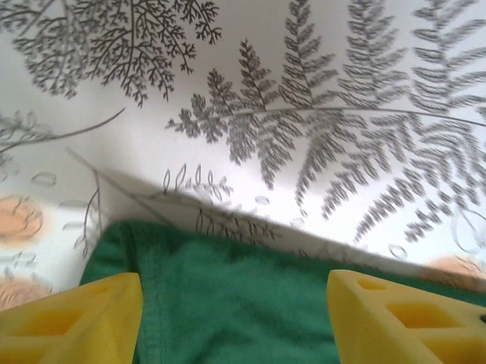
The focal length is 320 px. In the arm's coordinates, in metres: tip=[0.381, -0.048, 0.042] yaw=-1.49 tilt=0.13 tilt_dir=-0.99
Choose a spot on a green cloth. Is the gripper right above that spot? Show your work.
Green cloth: pixel (227, 301)
Going straight down, the gripper lands at: (227, 242)
Error right in the picture ≈ -0.001 m
Error up in the picture ≈ -0.026 m
Picture right, in the arm's axes = (cos(yaw), sin(yaw)) = (cos(-1.49), sin(-1.49)) = (0.081, -0.997)
Picture up, in the arm's axes = (-sin(yaw), cos(yaw)) = (0.997, 0.081)
Move = error right × picture right + error up × picture up = -0.001 × (0.081, -0.997) + (-0.026) × (0.997, 0.081) = (-0.026, -0.001) m
Target = tip + move = (0.381, -0.048) + (-0.026, -0.001) = (0.355, -0.049) m
Length of the move = √((-0.026)² + (-0.001)²) = 0.026 m
Lined up (within 0.02 m)? 0.026 ≥ 0.02, so no
